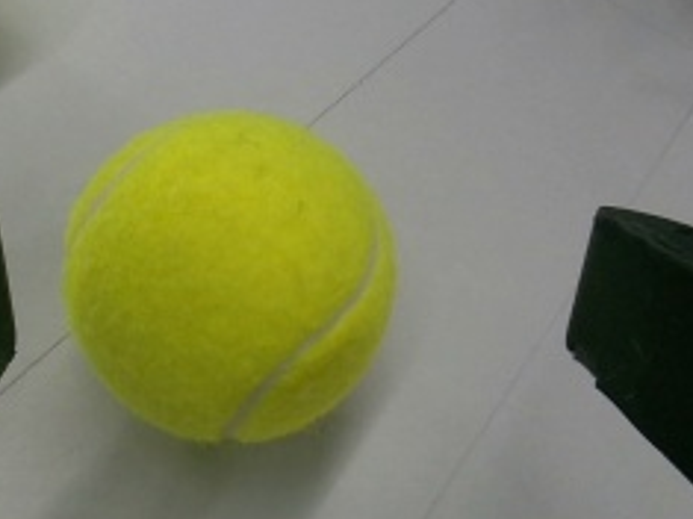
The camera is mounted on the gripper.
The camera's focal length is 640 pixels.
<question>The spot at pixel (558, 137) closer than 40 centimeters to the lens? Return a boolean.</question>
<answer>True</answer>
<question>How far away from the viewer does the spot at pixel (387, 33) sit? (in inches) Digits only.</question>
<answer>9.3</answer>
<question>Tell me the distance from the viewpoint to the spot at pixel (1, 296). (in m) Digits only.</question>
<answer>0.086</answer>
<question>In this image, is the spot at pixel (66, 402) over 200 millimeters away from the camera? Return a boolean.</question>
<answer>False</answer>
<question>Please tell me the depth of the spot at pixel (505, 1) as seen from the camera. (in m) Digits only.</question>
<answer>0.263</answer>
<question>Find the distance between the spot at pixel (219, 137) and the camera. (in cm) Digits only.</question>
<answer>10.8</answer>
